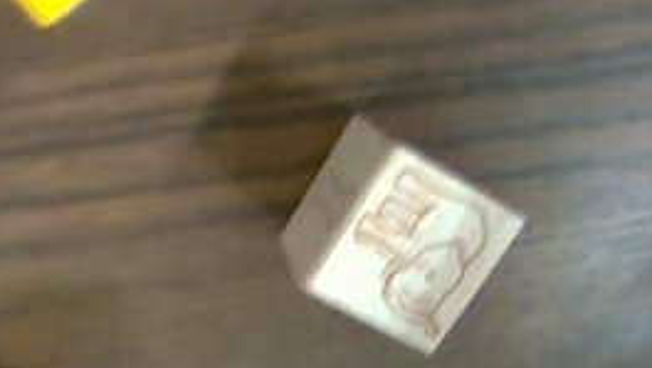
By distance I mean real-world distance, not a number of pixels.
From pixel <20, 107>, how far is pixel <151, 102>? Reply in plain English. About 27 mm apart.
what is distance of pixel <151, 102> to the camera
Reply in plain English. Around 164 mm.
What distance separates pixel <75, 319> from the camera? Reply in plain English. It's about 172 mm away.
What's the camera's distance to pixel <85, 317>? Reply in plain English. Around 172 mm.
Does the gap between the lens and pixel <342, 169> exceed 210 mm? no
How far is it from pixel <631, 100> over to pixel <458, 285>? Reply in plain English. I get 58 mm.
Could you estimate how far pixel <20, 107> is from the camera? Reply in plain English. Somewhere near 159 mm.
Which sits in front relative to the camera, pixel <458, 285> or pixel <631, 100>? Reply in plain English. Pretty sure it's pixel <458, 285>.
